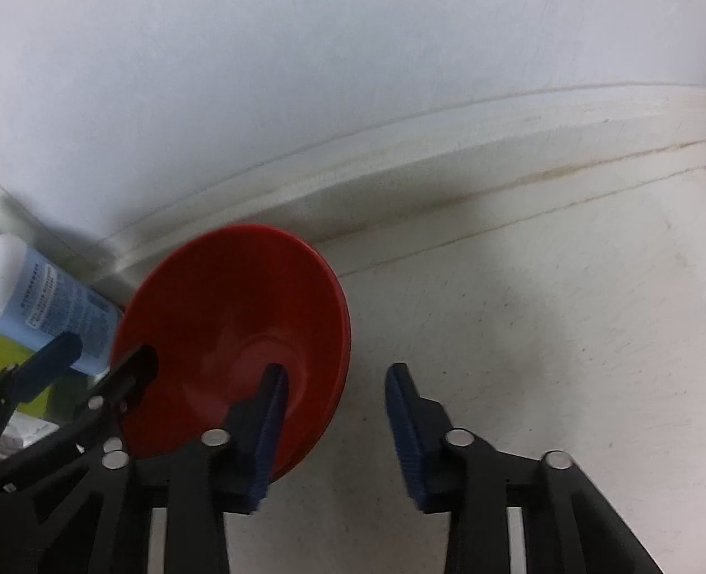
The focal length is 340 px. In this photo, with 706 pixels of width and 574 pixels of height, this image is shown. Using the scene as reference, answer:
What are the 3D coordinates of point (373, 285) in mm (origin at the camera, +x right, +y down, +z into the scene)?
(10, -1, 175)

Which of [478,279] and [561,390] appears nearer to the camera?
[561,390]

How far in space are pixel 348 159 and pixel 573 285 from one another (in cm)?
13.1

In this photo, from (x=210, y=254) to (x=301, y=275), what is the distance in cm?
4.5

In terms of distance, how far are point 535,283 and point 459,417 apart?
0.076m

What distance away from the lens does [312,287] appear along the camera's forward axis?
0.432 ft

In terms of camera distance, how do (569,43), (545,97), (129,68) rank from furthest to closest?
(545,97) > (569,43) > (129,68)

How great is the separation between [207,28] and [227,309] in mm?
126

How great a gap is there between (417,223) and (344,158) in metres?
0.055

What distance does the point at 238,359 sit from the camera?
15.8 centimetres

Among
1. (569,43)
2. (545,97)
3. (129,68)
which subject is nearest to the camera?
(129,68)

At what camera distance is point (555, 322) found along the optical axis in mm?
143

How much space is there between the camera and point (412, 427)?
0.280 ft

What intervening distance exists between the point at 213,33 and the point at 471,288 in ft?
0.533

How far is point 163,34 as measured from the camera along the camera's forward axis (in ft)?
0.303

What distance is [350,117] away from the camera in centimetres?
14.9

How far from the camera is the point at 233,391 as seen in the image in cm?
15.3

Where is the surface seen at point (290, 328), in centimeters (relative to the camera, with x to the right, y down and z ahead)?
(-2.8, 1.9, 15.3)

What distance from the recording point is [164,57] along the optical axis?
3.98 inches

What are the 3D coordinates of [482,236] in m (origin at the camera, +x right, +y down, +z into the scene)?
(0.070, -0.027, 0.175)

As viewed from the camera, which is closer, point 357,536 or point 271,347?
point 357,536

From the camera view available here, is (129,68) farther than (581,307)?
No

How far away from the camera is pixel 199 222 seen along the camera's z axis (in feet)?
0.575
